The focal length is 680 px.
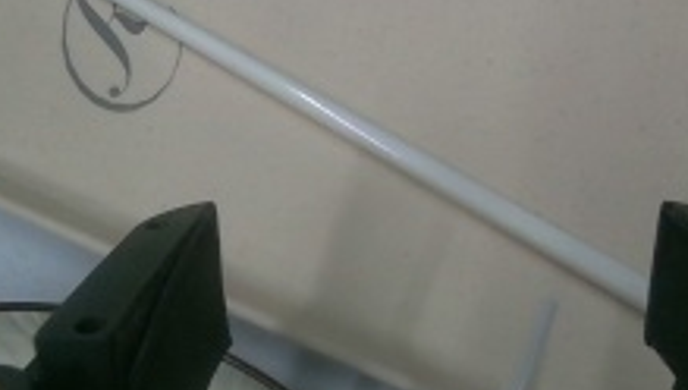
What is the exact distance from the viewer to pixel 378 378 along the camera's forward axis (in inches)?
6.02

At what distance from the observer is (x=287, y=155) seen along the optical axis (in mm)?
158

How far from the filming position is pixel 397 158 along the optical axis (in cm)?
15.6

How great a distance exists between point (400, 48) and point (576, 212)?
55 mm

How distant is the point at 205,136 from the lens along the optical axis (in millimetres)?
160

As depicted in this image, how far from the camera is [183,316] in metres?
0.08

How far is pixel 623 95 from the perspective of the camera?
6.11 inches

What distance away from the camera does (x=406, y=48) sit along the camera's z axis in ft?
0.52

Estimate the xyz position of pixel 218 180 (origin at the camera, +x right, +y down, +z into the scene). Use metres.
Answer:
(-0.029, -0.003, 0.159)

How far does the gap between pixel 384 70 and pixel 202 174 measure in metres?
0.05

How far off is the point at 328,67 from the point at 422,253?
48 millimetres

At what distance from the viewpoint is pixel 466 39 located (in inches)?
6.26

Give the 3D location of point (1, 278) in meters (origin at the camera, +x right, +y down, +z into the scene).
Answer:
(-0.080, 0.020, 0.163)

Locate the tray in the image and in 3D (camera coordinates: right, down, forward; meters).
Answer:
(648,17), at (0.071, -0.042, 0.157)

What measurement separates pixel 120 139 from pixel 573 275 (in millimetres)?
109

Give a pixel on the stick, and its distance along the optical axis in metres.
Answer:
(334, 117), 0.158 metres
